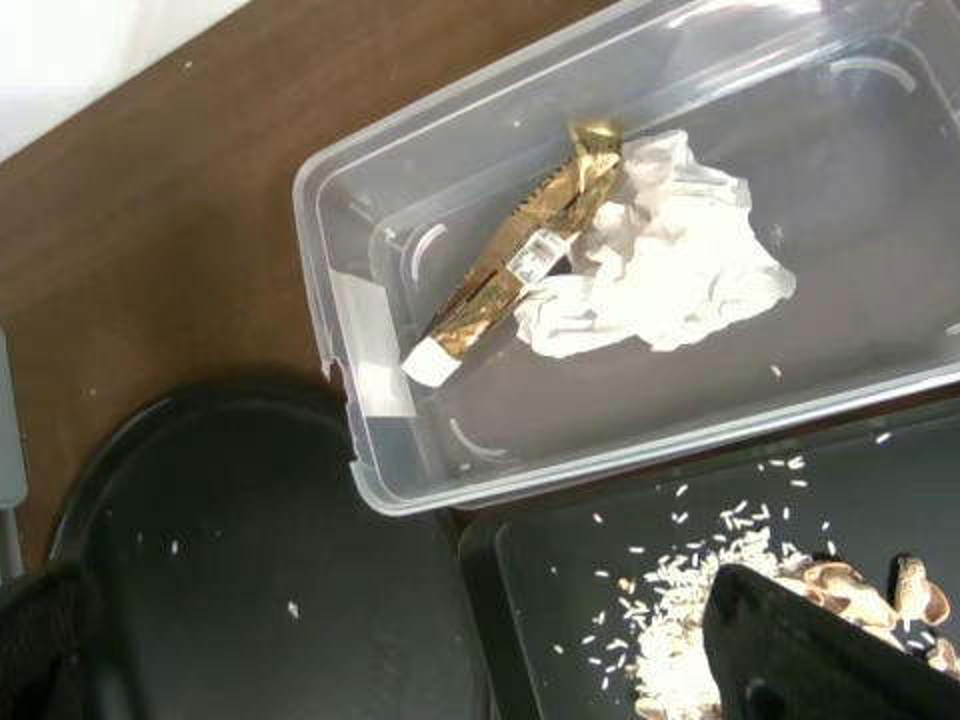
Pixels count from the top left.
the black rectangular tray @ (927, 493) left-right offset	right: 0.245m
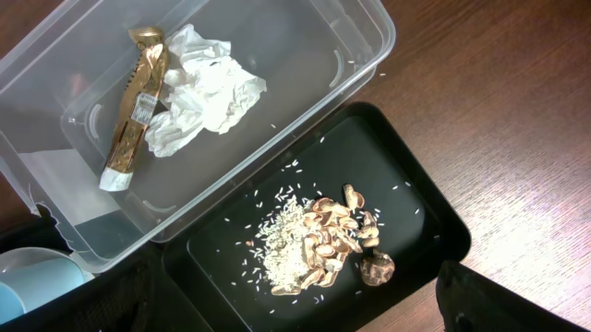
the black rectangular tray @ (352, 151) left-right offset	right: 0.062m
